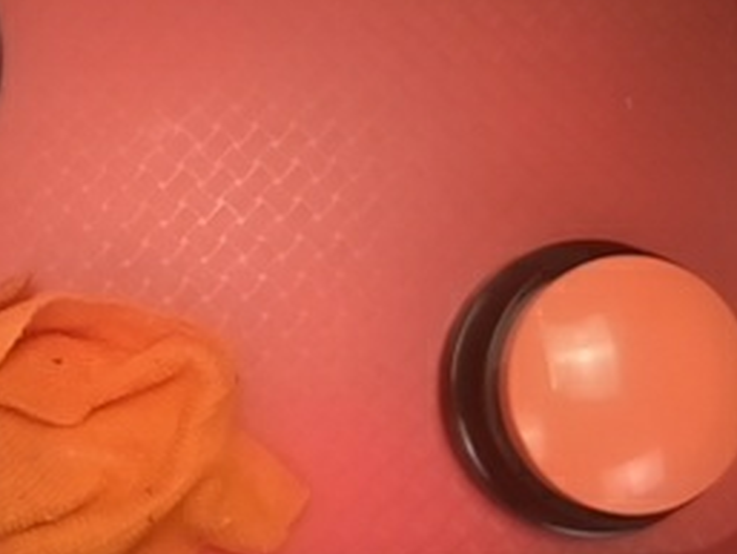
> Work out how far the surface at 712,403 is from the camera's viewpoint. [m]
0.274
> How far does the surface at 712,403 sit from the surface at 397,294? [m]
0.091
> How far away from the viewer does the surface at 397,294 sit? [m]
0.293
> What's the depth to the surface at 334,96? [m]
0.299
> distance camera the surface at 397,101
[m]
0.303
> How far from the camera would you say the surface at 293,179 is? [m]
0.292
